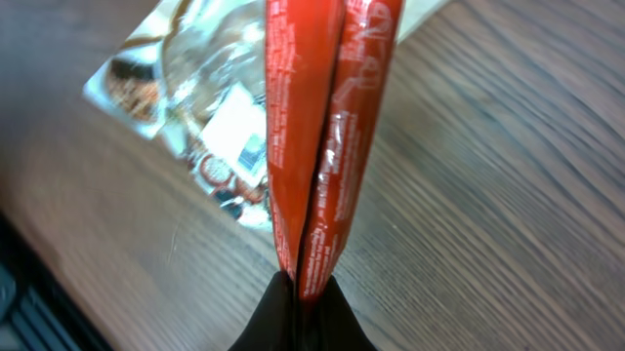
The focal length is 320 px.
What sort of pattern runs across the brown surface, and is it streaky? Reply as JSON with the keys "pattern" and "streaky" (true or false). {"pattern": "wood grain", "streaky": true}
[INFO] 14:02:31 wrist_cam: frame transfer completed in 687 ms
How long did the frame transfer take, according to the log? 687 ms
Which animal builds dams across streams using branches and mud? Beavers build dams across streams using branches and mud.
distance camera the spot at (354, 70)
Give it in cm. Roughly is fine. Approx. 7 cm
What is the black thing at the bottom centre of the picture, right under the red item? The gripper's fingertips
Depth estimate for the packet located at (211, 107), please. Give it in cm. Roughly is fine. Approx. 18 cm
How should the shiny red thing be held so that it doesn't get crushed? Gently, with a light grip
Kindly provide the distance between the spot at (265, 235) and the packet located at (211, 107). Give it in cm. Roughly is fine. Approx. 9 cm
